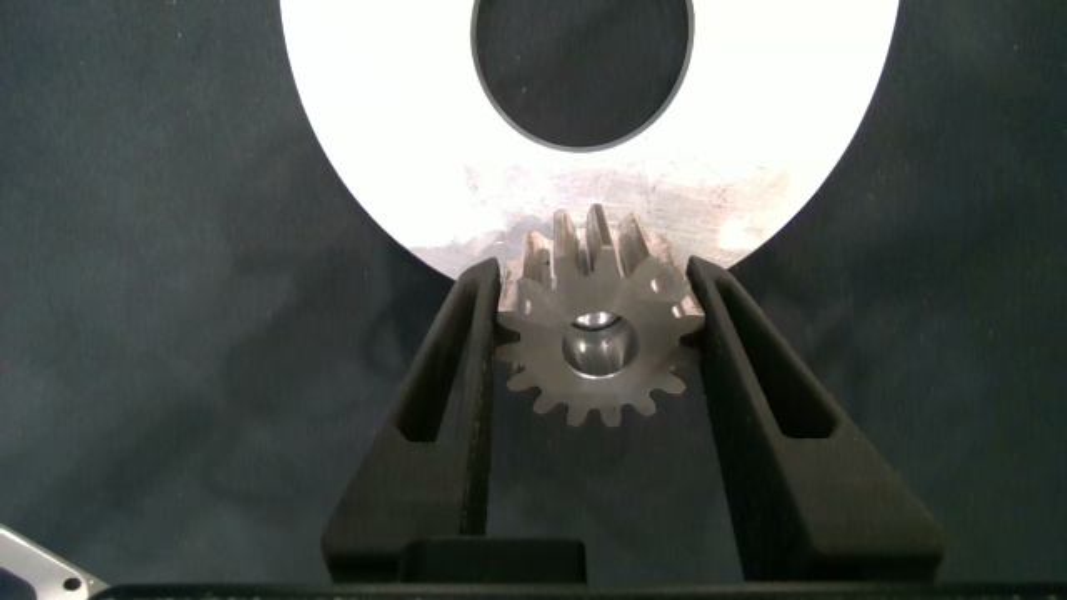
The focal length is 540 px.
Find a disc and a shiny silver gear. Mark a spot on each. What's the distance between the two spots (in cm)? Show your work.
Disc: pixel (457, 182), depth: about 14.4 cm
Shiny silver gear: pixel (597, 309), depth: about 10.5 cm
Offset in the image plane: about 4.7 cm
Depth offset = 14.4 - 10.5 = 3.9 cm
Total distance = sqrt(offset in the image plane^2 + depth offset^2) = sqrt(4.7^2 + 3.9^2) = 6.1 cm
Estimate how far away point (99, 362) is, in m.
0.184
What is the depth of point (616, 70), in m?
0.135
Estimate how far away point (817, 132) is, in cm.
13.2
